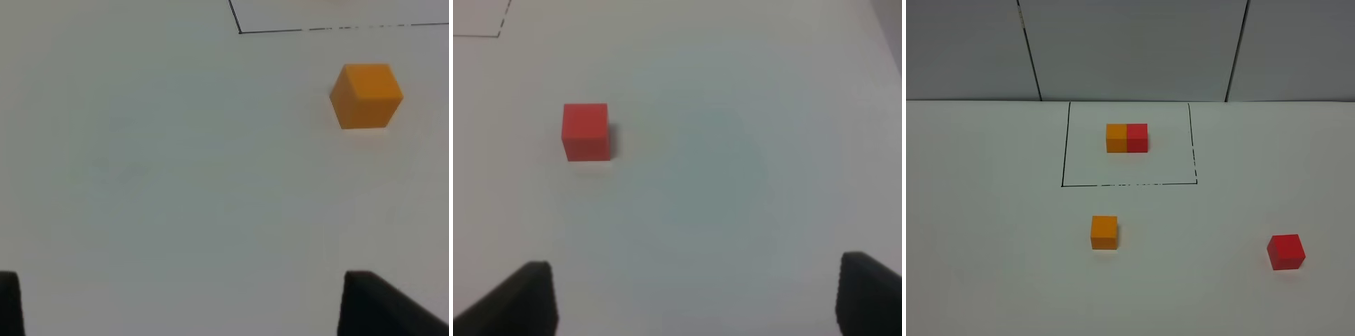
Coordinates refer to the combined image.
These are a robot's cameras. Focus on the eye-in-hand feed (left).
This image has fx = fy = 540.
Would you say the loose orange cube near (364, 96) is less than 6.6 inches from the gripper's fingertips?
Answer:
Nope
